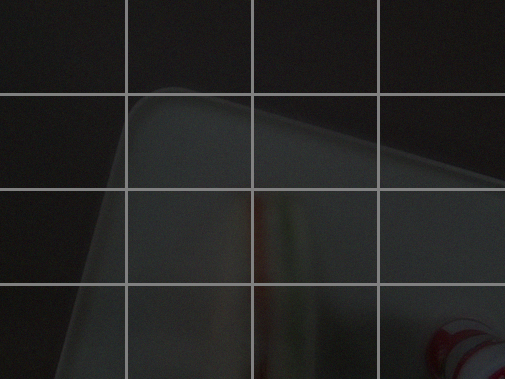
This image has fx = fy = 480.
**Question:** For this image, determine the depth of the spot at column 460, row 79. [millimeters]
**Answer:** 316 mm

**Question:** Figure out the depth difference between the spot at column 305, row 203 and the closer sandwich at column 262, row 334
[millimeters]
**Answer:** 87 mm

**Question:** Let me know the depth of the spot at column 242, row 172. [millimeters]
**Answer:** 321 mm

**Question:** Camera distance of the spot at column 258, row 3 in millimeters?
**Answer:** 326 mm

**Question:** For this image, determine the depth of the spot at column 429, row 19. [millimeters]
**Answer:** 319 mm

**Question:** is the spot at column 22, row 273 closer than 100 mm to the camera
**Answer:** No

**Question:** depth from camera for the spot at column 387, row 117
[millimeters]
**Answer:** 318 mm

